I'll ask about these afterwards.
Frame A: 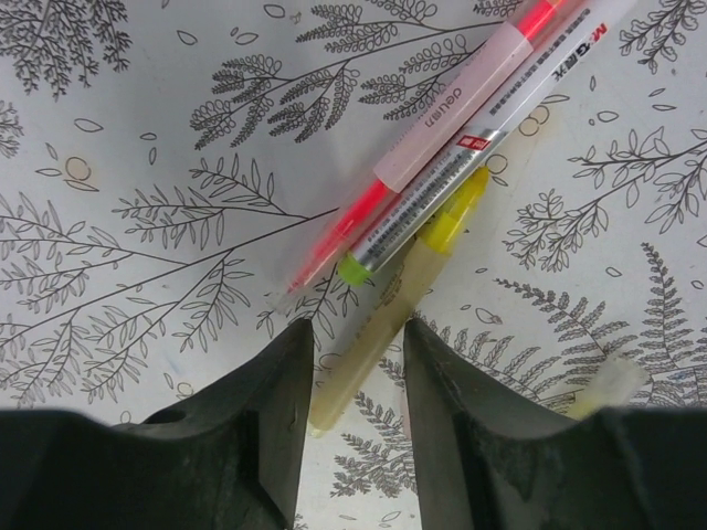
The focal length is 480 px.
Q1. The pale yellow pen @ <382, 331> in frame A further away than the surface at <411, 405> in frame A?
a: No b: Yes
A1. b

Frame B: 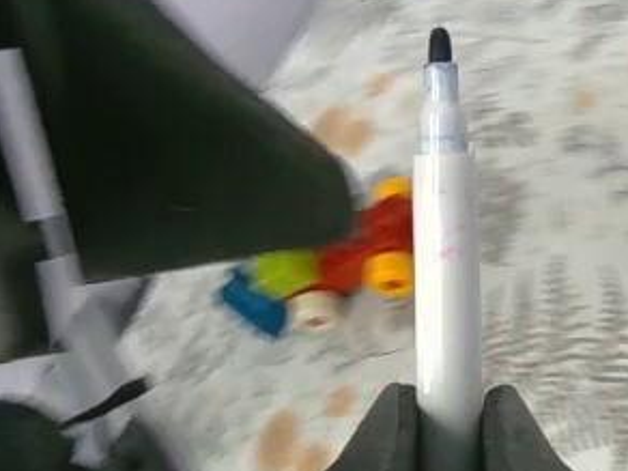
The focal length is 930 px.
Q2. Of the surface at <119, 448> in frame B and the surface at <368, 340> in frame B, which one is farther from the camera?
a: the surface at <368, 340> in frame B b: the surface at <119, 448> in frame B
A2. b

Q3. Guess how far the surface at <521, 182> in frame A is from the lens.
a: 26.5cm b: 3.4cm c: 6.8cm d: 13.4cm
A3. d

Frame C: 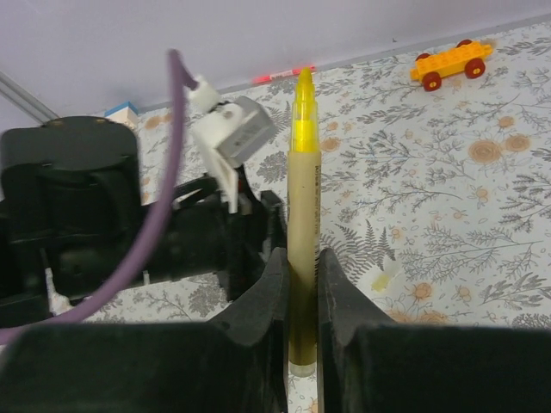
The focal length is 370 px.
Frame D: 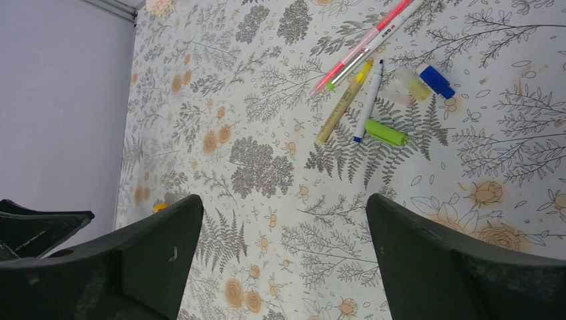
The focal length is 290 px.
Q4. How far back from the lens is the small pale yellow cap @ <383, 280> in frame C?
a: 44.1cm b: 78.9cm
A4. a

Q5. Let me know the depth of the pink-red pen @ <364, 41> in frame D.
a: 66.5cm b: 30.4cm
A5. b

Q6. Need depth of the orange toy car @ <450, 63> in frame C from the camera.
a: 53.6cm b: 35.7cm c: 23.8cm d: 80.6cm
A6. a

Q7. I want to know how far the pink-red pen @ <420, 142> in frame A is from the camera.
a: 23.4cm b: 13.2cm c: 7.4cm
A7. b

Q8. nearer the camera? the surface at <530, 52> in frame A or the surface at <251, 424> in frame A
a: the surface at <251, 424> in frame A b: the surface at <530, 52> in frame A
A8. a

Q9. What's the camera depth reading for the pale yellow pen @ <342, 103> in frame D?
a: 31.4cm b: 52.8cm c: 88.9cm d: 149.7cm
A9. a

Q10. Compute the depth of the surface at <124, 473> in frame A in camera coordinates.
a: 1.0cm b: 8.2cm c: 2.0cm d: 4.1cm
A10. d

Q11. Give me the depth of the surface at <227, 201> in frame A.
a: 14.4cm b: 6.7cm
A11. a

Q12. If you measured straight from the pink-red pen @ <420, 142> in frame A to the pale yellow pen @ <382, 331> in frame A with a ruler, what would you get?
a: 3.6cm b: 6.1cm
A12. b

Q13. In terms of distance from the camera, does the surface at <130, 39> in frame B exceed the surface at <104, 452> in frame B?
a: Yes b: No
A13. b

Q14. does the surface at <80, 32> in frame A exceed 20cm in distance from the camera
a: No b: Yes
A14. a

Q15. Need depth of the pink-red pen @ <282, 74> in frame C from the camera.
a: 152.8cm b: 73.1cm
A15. b

